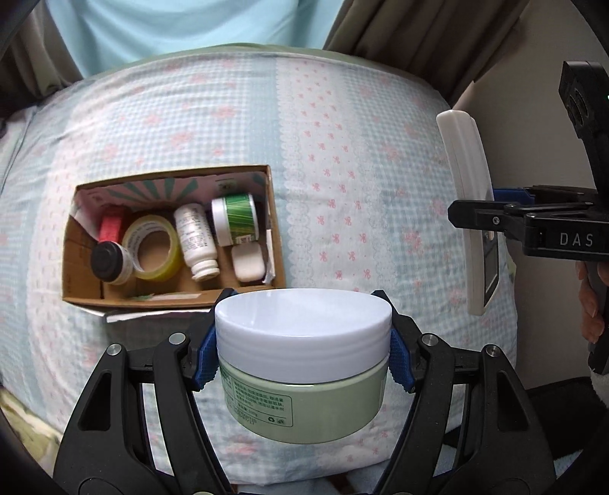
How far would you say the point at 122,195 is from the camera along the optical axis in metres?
0.27

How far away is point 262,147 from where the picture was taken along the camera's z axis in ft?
1.35

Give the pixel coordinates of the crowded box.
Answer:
[278,229]

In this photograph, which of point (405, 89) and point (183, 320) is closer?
point (183, 320)

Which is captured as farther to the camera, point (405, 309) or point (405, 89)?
point (405, 89)

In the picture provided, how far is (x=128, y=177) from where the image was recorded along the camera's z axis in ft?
0.81

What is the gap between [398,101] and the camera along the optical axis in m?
0.55

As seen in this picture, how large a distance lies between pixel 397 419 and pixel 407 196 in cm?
43.0

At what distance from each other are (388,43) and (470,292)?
2.779ft

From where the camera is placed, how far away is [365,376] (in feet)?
0.20

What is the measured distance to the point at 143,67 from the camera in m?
0.42

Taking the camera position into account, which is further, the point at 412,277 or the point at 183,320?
the point at 412,277

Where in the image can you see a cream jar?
(303, 366)

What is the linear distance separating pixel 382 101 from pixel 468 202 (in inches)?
21.16

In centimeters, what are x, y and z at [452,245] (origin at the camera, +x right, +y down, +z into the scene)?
(31.3, 2.7, 42.8)

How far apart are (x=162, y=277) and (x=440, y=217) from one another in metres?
0.53

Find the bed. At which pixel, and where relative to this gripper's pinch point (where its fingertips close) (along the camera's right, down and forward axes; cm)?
(343, 160), offset (7.4, -17.4, 30.6)

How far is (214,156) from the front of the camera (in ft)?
1.27

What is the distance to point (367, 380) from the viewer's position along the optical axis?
0.199 ft

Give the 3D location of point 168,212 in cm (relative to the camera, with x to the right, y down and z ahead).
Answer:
(-22.1, -3.3, 33.5)
